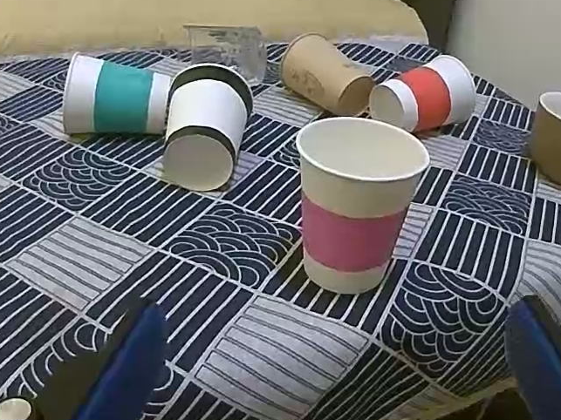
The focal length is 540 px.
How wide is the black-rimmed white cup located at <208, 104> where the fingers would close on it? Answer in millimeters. 60 mm
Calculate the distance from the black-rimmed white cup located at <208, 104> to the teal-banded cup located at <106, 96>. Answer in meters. 0.099 m
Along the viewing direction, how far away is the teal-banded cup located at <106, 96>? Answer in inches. 16.8 in
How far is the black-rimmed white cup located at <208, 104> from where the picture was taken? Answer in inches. 16.1 in
